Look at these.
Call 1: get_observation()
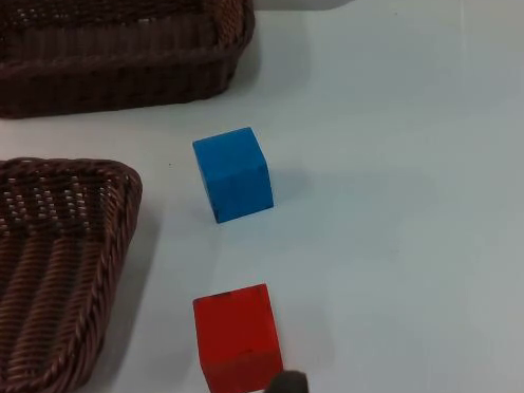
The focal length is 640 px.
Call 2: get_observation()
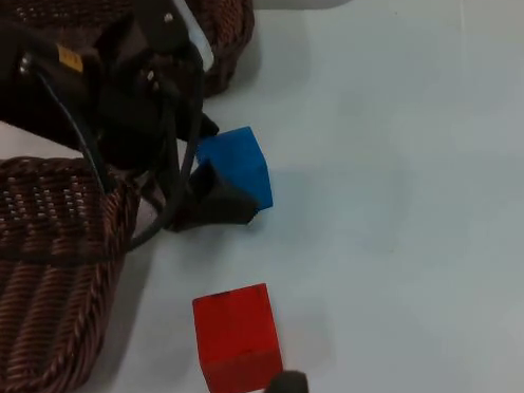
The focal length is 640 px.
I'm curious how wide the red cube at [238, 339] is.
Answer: 48 mm
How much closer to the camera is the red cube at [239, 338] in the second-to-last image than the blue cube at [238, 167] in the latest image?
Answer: 94 mm
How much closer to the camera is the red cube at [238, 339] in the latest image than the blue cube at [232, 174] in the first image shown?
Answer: 90 mm
